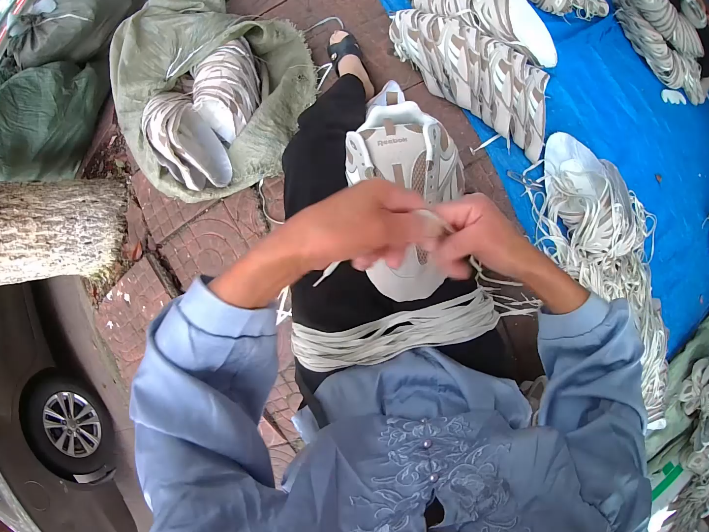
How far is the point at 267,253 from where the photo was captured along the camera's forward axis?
194mm

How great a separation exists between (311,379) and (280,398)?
1.717 ft

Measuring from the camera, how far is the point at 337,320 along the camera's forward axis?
1.291ft

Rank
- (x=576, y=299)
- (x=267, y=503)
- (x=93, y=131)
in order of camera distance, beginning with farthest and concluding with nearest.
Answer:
(x=93, y=131)
(x=576, y=299)
(x=267, y=503)

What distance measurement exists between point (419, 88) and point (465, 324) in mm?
608

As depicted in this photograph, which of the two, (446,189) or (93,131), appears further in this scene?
(93,131)

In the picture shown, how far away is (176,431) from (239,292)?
0.437ft

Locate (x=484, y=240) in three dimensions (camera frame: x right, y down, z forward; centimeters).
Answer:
(10.5, -2.0, 22.7)

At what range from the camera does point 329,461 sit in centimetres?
22.4

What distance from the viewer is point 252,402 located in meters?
0.285

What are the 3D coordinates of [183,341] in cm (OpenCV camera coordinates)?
(-13.0, 5.8, 19.9)

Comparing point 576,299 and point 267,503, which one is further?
point 576,299

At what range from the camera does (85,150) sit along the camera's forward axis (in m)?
0.811

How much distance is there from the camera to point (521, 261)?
0.230 meters

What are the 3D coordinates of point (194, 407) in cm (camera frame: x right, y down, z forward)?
(-13.0, 11.9, 20.5)

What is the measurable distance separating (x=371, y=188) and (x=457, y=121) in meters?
0.614

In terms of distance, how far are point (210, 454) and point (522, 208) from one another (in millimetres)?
777

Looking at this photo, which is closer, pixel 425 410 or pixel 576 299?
pixel 576 299

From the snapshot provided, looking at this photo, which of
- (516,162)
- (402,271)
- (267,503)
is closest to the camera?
(267,503)

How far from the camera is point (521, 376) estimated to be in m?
0.710

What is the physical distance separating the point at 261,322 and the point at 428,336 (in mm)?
210

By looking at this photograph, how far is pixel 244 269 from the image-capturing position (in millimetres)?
198

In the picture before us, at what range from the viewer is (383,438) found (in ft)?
0.882
